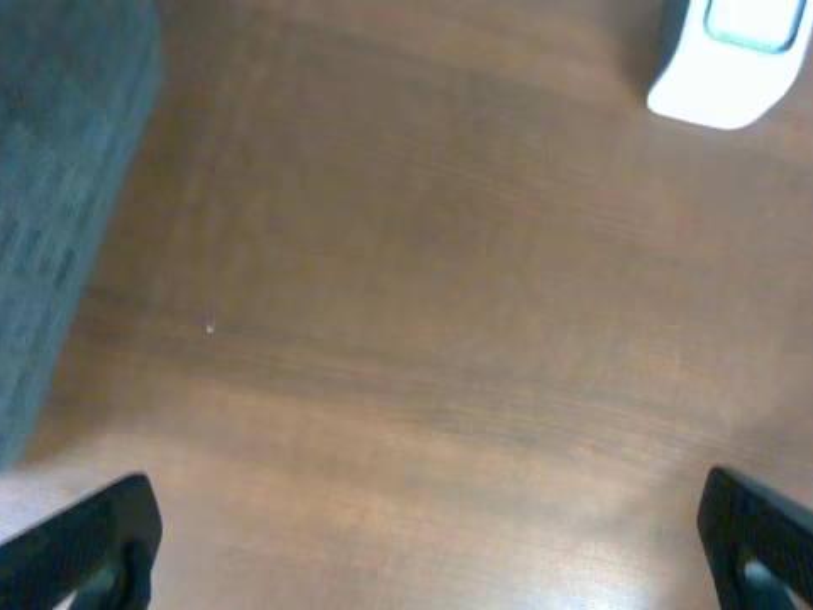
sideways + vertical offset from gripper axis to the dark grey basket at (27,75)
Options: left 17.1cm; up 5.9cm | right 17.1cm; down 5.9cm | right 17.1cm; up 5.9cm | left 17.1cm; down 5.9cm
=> left 17.1cm; up 5.9cm
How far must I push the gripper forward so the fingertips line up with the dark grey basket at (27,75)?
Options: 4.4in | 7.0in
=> 7.0in
